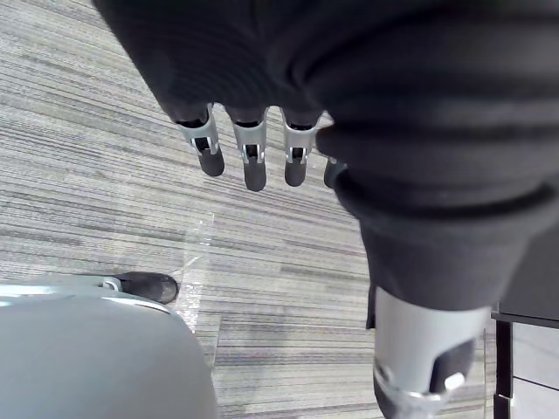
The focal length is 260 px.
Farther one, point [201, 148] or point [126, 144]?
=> Point [126, 144].
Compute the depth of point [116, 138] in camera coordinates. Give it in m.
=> Approximately 0.541 metres.
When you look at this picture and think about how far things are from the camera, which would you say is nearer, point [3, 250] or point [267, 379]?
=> Point [3, 250].
